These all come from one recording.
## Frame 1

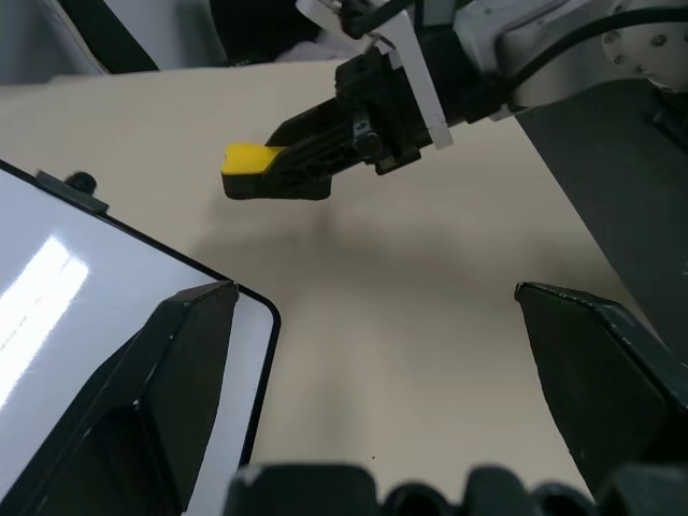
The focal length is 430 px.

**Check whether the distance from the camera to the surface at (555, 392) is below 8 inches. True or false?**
True

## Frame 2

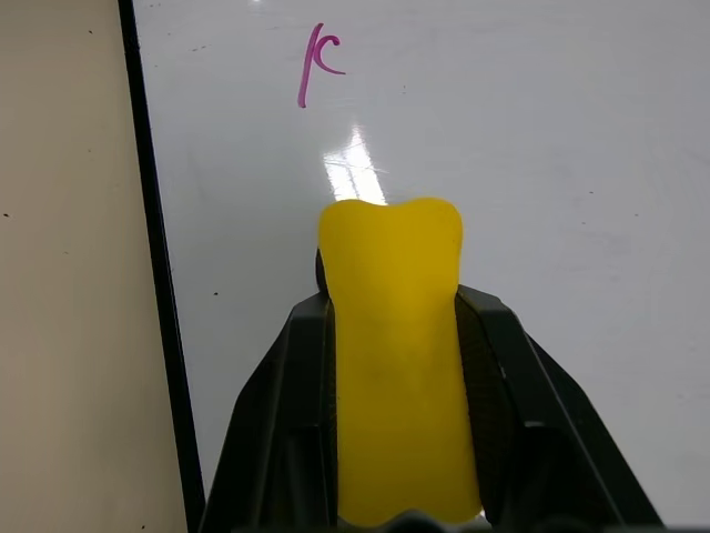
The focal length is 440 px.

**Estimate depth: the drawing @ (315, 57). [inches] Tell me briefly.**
Roughly 5.6 inches.

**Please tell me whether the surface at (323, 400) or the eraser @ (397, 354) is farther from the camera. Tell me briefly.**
I think the eraser @ (397, 354).

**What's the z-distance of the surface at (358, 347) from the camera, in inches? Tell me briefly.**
3.4 inches, roughly.

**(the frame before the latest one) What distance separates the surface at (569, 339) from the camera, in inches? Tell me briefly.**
Approximately 3.2 inches.

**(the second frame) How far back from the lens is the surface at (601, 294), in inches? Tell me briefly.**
4.8 inches from the camera.

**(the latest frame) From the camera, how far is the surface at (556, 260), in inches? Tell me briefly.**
It's 4.8 inches away.

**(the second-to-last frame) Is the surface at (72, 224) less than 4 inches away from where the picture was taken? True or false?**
False

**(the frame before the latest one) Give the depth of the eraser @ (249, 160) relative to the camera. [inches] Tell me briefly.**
It's about 9.6 inches away.

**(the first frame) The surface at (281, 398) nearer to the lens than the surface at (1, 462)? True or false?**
False

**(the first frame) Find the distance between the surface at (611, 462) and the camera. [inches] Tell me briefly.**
It's about 2.7 inches away.

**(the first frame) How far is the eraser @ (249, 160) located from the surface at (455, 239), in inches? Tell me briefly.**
My estimate is 5.4 inches.

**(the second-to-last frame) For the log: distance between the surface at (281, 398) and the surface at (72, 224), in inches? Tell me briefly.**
Somewhere around 4.9 inches.

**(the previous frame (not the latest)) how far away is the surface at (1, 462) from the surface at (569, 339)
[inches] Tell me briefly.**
The distance is about 6.6 inches.

